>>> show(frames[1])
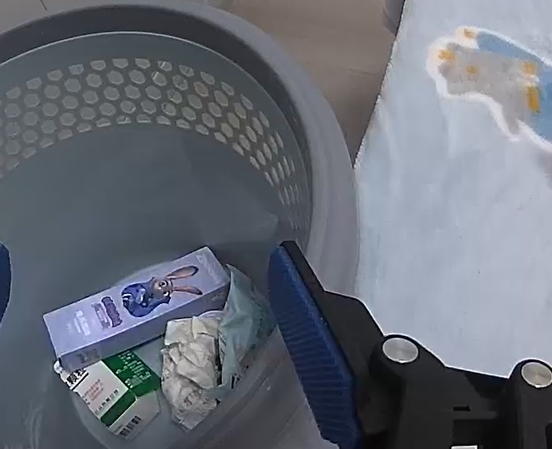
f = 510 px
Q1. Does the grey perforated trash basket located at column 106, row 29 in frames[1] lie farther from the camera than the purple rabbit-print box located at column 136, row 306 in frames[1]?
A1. nope

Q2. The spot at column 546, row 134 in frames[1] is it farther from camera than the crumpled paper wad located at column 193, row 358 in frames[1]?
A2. nope

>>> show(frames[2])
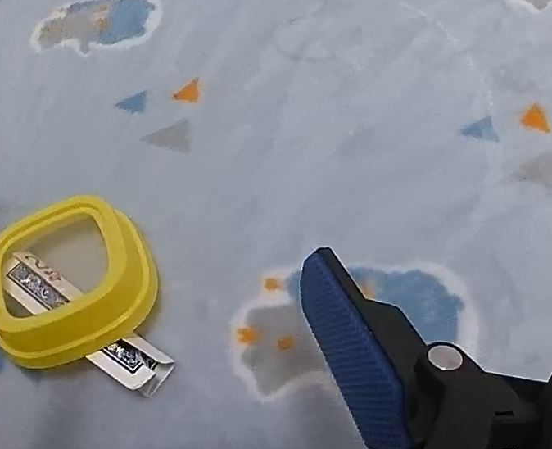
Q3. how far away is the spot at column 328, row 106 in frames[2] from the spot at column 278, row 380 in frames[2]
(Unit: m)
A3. It comes to 0.123 m.

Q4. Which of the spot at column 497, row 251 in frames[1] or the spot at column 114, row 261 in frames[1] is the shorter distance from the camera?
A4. The nearer one is the spot at column 497, row 251 in frames[1].

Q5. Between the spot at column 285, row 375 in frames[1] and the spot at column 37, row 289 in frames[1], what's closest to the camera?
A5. I'd say the spot at column 285, row 375 in frames[1].

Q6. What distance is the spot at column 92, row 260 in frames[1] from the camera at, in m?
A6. I'd estimate 0.399 m.

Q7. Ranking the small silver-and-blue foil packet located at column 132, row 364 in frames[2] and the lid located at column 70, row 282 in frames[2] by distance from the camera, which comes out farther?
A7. the lid

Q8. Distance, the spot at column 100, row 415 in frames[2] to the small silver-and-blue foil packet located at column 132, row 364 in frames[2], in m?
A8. Approximately 0.028 m.

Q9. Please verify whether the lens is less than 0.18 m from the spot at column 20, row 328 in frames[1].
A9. nope

